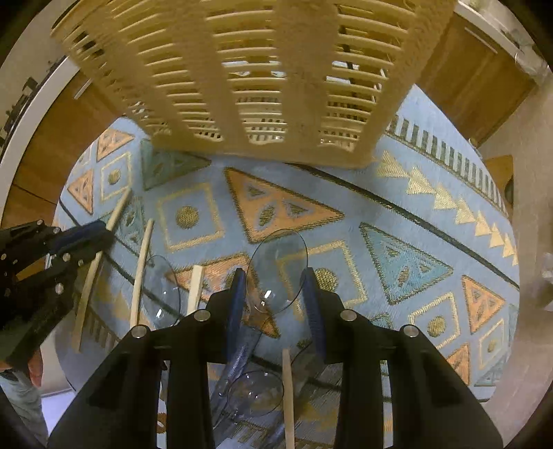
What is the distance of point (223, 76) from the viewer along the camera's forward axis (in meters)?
0.075

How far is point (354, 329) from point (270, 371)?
8.3 centimetres

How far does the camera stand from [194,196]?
0.477ft

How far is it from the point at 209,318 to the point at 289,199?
91 mm

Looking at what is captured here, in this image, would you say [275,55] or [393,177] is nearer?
[275,55]

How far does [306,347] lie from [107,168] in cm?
24.0

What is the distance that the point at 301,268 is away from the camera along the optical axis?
0.426 feet

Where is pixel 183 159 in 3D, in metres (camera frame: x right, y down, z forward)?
(-0.074, -0.053, 0.153)

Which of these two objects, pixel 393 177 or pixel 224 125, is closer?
pixel 224 125

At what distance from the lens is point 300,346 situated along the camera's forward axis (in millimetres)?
119

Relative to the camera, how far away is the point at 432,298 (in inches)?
4.60

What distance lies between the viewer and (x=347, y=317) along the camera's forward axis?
2.90 inches

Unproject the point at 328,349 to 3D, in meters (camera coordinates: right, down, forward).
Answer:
(0.018, 0.043, 0.063)

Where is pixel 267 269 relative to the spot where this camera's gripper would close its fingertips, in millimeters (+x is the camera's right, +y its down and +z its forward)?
(-6, -9, 2)

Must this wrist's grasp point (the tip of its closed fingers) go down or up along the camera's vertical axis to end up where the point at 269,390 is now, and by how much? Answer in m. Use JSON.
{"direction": "down", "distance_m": 0.077}

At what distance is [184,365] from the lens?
50mm

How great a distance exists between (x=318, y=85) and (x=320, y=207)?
7.9 centimetres

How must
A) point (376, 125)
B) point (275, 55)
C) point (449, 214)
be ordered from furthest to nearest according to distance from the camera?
point (449, 214), point (376, 125), point (275, 55)

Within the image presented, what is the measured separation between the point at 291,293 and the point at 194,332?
0.241ft

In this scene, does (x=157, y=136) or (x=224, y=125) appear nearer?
(x=224, y=125)

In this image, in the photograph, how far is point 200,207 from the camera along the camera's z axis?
0.143 metres

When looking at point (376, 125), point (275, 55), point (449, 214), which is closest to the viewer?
point (275, 55)

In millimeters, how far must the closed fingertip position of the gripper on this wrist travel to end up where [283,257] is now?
17

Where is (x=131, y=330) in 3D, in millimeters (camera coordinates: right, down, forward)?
(-54, 40, 59)

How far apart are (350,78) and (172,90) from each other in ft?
0.290

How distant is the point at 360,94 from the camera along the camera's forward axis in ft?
0.255

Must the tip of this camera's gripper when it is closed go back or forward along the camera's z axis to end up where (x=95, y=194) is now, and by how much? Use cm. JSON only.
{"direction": "forward", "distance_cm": 2.8}
